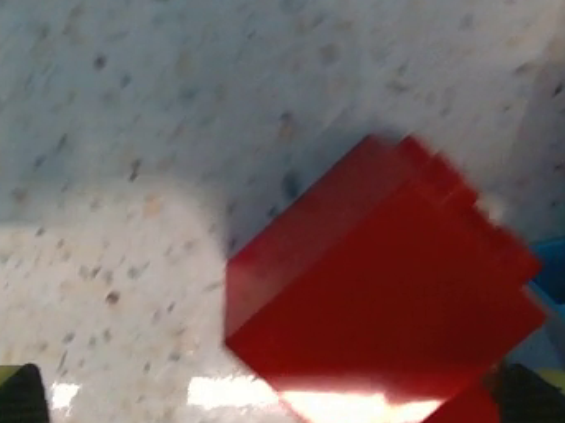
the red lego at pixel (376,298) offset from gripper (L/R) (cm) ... 1.5 to the right
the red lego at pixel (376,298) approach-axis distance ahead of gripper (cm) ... 0.7
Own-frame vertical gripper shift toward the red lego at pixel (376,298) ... up
